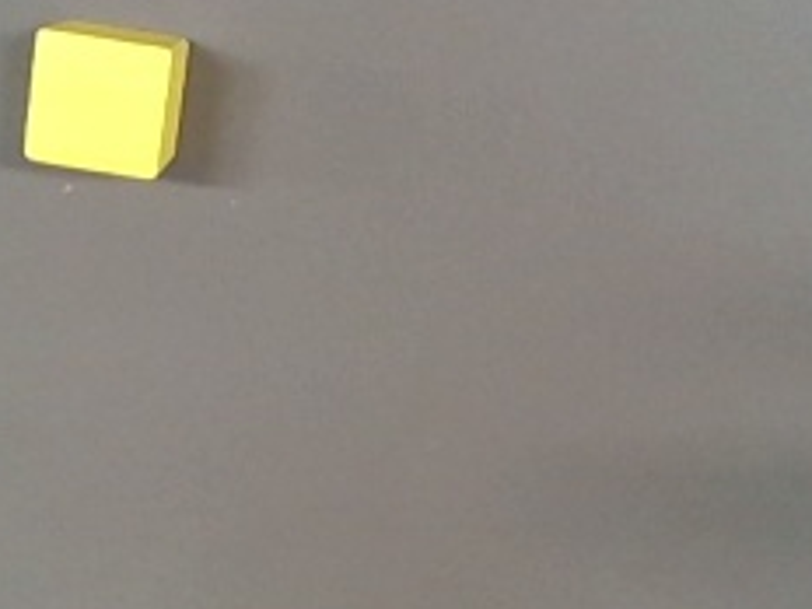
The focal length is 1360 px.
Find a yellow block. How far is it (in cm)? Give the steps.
Location: (110, 82)
Edge pixels: (32, 89), (181, 109)
Size in pixels = √((181 - 32)² + (109 - 89)²) = 150 px
Physical size ≈ 5.4 cm
Distance from the camera = focal length × physical size / size in pixels = 1360 × 5.4 / 150 = 49.0 cm
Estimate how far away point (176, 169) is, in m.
0.546
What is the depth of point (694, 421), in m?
0.568
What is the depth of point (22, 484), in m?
0.580
